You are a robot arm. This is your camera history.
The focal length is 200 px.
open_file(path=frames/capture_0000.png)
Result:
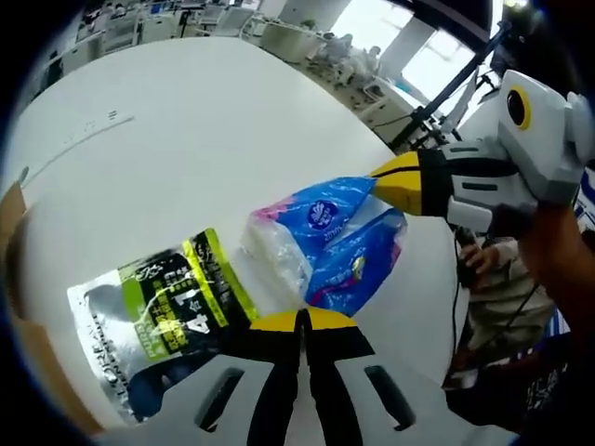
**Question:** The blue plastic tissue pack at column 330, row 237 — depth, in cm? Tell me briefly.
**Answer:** 12.3 centimetres.

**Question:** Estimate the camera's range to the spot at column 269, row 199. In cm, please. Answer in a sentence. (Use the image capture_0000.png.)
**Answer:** The spot at column 269, row 199 sits about 19.3 centimetres away.

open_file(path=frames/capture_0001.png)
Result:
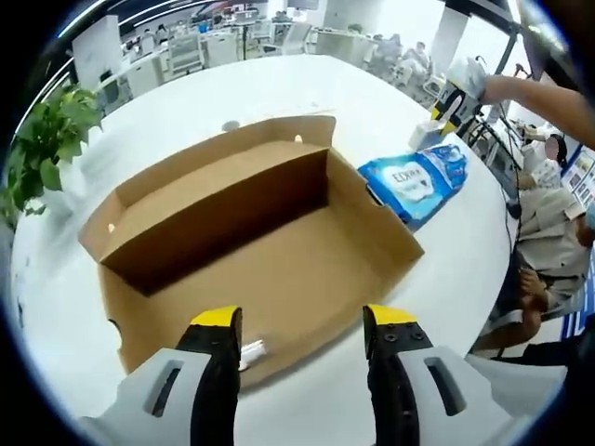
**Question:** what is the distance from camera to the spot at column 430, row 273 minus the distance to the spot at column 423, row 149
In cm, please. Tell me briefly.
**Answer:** Looks like -10.9 centimetres.

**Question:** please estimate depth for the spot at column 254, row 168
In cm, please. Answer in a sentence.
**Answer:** The spot at column 254, row 168 sits about 19.0 centimetres away.

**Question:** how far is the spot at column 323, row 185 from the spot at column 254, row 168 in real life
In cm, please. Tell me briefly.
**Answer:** About 9.7 centimetres.

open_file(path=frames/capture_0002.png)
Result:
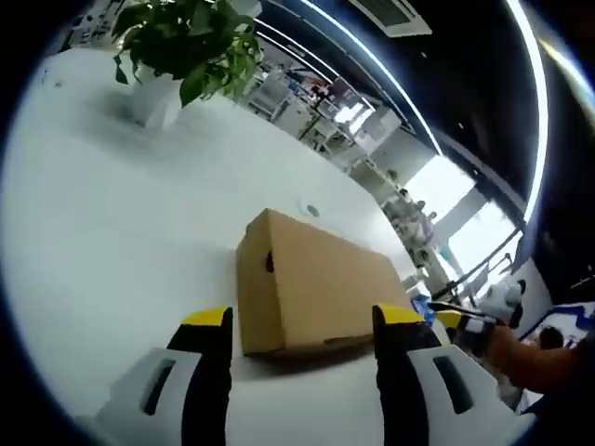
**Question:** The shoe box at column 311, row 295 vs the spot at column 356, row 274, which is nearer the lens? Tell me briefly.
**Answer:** Should be the shoe box at column 311, row 295.

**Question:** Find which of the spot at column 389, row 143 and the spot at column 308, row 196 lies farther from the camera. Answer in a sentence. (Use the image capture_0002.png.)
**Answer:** The spot at column 389, row 143 is the farther one.

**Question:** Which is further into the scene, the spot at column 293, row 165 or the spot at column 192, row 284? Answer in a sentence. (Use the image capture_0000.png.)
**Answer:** The spot at column 293, row 165 is the more distant one.

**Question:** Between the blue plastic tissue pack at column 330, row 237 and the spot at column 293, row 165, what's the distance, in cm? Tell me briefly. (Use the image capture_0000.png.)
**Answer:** Approximately 13.8 centimetres.

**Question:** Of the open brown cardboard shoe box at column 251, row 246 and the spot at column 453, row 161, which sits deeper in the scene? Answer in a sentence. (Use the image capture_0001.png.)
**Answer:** The farther one is the spot at column 453, row 161.

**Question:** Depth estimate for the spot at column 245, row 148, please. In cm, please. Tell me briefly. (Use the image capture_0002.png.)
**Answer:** Roughly 51.9 centimetres from the viewpoint.

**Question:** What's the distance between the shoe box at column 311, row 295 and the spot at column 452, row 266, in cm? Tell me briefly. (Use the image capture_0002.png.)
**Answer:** Somewhere around 485.4 centimetres.

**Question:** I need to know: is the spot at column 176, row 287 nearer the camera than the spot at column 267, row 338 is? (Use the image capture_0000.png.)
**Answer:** nope

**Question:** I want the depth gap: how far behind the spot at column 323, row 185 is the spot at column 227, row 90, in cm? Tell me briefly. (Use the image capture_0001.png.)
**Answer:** 20.8 centimetres.

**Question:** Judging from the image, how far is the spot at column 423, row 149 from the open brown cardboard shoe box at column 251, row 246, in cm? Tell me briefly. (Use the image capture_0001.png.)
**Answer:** About 39.4 centimetres, straight-line.

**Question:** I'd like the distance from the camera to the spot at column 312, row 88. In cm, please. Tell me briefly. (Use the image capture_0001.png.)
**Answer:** 49.2 centimetres, roughly.

